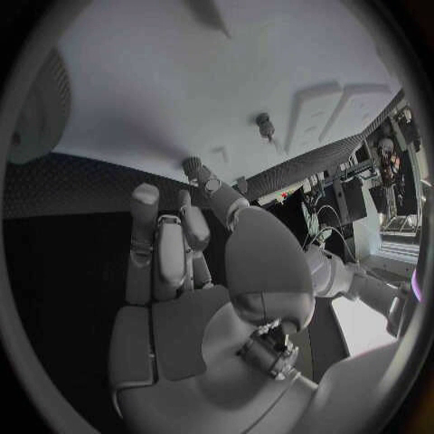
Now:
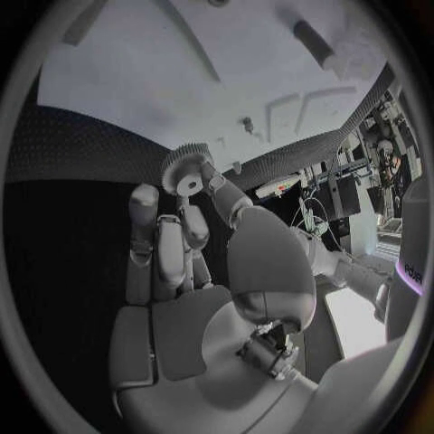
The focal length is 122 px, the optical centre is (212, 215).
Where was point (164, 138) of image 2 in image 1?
[125, 156]
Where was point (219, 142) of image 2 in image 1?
[218, 153]
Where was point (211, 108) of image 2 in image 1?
[201, 90]
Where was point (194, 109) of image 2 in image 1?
[168, 95]
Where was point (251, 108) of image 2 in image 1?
[273, 97]
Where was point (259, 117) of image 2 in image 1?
[283, 113]
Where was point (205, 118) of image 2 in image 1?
[192, 114]
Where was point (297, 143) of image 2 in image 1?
[315, 150]
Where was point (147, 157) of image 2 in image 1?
[113, 184]
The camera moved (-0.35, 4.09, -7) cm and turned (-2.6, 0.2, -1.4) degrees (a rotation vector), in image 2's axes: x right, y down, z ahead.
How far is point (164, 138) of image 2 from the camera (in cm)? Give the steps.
Same point in image 1: (125, 156)
Lens distortion: too large to triangulate
Depth by eye ≈ 14.9 cm
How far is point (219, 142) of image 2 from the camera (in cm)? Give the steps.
Same point in image 1: (218, 153)
Lens distortion: too large to triangulate
Depth by eye ≈ 20.1 cm
